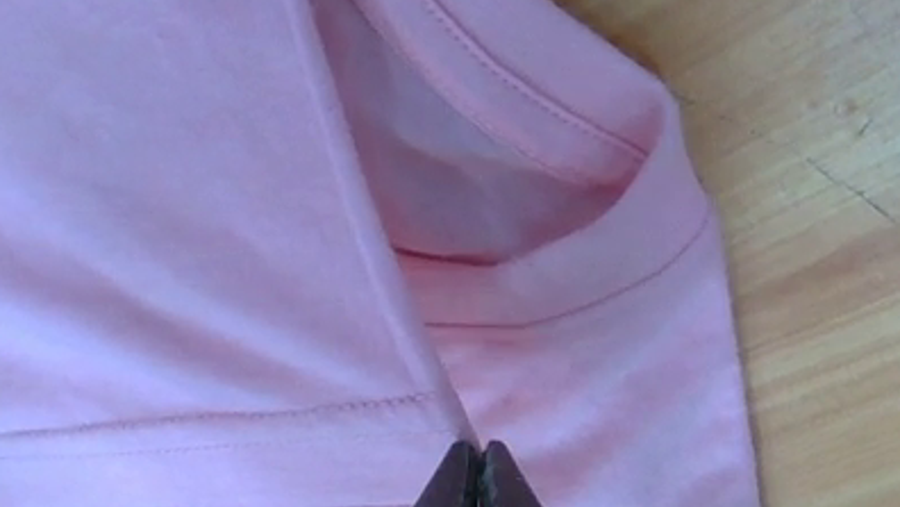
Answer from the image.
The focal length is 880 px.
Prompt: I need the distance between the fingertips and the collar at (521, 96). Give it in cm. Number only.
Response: 6.4

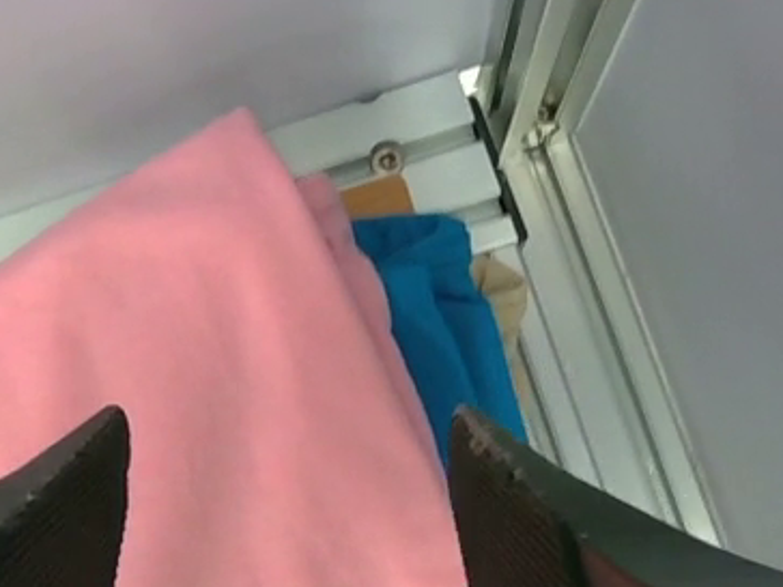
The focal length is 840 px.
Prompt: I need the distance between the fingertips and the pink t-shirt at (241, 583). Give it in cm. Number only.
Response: 7.1

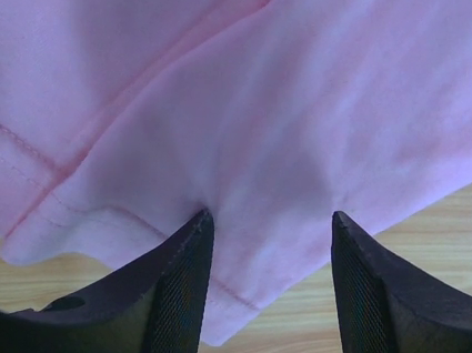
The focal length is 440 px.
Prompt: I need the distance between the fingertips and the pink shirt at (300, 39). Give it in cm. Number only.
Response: 6.4

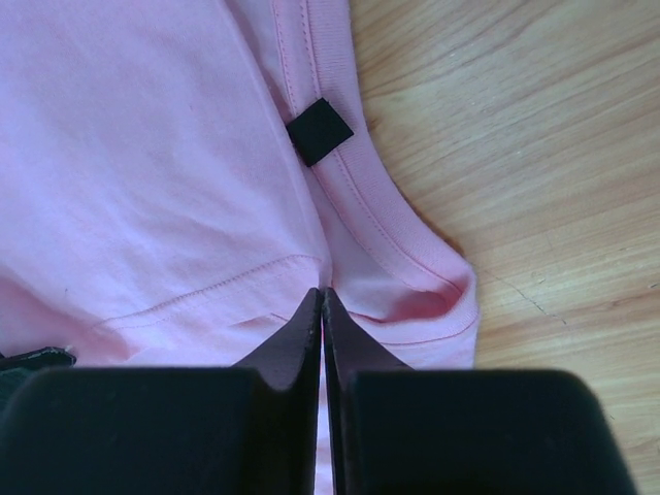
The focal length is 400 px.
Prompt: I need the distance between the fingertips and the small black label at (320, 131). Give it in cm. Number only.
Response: 6.0

